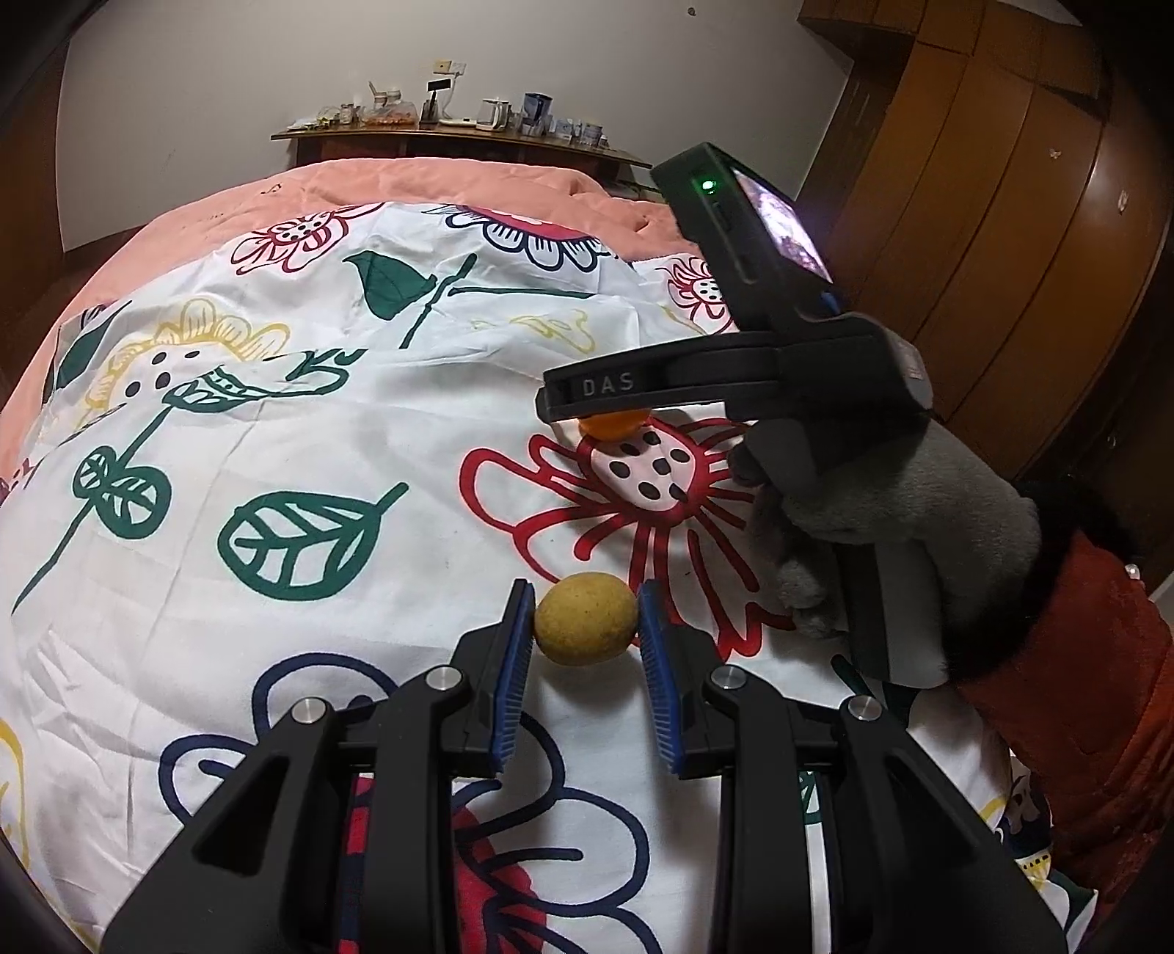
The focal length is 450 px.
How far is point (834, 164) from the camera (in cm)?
227.9
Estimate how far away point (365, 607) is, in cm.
12.3
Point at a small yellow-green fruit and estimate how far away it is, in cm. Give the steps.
Position in the image: (585, 621)
Opposite edges: (585, 572), (585, 665)
Size in the image = 665 − 572 = 93 px
Physical size ≈ 2.5 cm
Depth = focal length × physical size / size in the image = 450 × 2.5 / 93 = 12.1 cm
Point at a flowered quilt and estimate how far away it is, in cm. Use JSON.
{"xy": [291, 468], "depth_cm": 14.2}
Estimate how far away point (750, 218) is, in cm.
12.1
